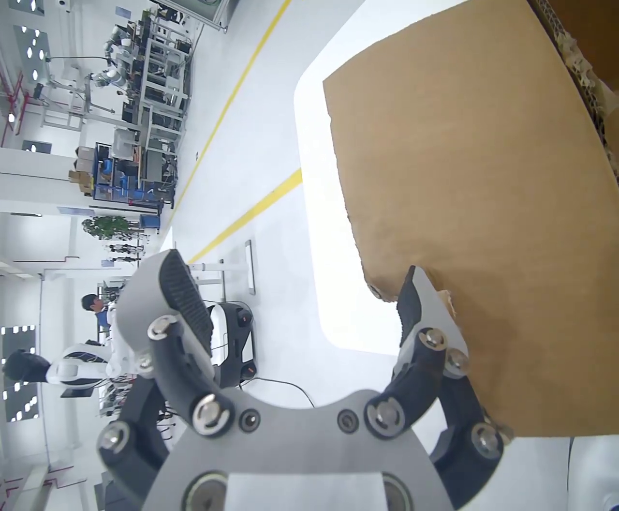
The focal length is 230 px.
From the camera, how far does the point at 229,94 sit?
8.149 feet

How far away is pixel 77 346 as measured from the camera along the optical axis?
4.631ft

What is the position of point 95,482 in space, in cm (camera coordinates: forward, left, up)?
(470.2, 485.6, -529.5)

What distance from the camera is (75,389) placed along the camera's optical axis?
1.243 metres

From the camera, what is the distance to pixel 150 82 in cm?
370.8

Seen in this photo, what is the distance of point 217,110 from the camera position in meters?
2.760

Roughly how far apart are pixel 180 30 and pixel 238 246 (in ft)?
17.302

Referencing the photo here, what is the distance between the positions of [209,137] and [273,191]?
6.380 ft

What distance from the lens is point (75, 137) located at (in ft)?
15.620

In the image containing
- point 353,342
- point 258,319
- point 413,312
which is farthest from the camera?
point 258,319

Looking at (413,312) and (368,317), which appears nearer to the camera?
(413,312)

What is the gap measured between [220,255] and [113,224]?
525.3 centimetres

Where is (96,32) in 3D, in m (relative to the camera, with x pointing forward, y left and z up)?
(3.928, 4.026, 4.435)

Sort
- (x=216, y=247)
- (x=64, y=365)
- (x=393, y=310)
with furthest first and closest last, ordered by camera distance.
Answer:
(x=216, y=247), (x=64, y=365), (x=393, y=310)

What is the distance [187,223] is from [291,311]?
296.6 centimetres

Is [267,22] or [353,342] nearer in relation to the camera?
[353,342]

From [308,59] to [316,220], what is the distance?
5.197ft

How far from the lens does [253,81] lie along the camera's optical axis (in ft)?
6.772

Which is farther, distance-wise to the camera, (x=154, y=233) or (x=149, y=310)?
(x=154, y=233)

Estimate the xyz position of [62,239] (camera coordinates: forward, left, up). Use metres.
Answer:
(5.635, 6.224, 0.482)

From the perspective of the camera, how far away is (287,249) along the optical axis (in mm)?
1596

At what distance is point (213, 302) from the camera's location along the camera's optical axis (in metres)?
2.628

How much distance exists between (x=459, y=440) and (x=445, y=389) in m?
0.015
